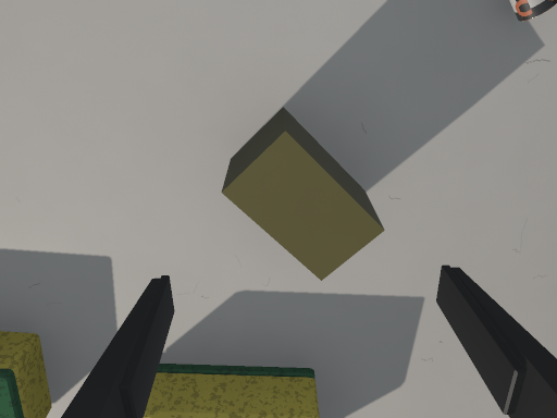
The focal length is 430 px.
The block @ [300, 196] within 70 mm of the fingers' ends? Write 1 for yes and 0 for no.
1

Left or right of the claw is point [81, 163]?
left

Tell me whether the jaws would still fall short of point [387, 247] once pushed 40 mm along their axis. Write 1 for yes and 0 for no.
1

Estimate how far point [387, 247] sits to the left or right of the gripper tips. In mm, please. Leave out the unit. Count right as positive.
49

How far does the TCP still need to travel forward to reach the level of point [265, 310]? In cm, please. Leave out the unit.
8.2

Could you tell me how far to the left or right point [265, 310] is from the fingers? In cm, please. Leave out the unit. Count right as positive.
-1.2

